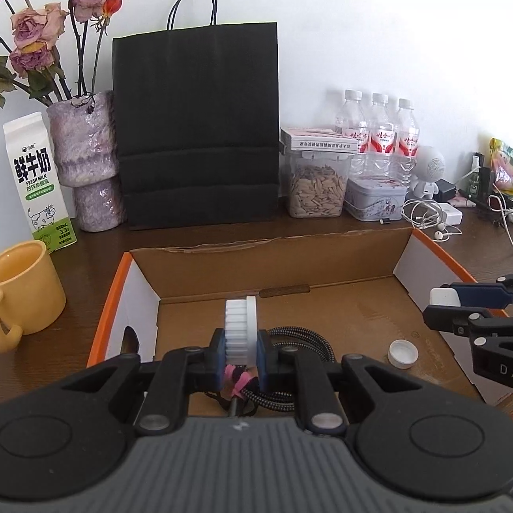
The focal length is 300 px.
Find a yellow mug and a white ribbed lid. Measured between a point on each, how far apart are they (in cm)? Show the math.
Yellow mug: at (22, 284), depth ≈ 24.5 cm
White ribbed lid: at (241, 320), depth ≈ 14.5 cm
Difference across the image ≈ 22.8 cm
Depth difference = 24.5 - 14.5 = 10.0 cm
Distance = √(difference across the image² + depth difference²) = √(22.8² + 10.0²) = 24.9 cm
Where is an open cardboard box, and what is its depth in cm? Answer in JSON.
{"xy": [263, 272], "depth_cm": 31.6}
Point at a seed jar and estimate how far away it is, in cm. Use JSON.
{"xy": [317, 189], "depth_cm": 46.5}
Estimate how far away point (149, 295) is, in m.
0.293
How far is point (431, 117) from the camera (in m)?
0.506
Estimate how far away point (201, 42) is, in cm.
33.9
